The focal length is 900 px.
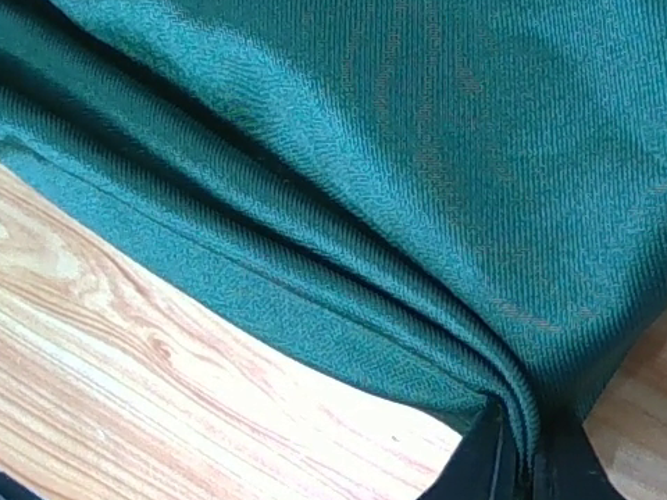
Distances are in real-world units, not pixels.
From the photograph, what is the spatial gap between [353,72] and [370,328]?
43 mm

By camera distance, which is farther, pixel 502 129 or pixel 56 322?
pixel 56 322

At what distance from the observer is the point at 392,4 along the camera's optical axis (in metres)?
0.143

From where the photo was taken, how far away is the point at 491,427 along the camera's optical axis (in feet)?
0.421

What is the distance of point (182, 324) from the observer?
0.206 m

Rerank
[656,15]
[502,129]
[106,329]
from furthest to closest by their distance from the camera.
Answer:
[106,329], [502,129], [656,15]

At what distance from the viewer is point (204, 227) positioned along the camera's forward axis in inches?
6.66

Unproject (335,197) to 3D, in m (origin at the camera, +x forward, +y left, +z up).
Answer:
(0.156, -0.001, 0.009)

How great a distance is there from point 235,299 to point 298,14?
0.054m

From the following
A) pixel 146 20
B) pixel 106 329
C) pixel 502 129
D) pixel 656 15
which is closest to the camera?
pixel 656 15

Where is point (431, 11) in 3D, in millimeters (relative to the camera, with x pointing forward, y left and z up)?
(140, -16, 36)

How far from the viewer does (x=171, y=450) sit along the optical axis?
0.224 m

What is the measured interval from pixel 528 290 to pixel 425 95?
34 millimetres

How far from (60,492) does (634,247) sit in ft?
0.637

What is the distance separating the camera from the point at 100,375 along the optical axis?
23.3cm

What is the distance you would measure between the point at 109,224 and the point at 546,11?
0.103m

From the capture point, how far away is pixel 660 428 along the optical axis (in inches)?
5.35

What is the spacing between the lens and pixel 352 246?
0.503 feet

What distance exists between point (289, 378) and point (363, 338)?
1.41 inches

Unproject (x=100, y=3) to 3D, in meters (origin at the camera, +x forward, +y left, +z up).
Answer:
(0.175, 0.039, 0.043)

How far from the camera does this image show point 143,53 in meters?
0.174

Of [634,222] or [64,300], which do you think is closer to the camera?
[634,222]

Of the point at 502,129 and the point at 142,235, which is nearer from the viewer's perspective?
the point at 502,129
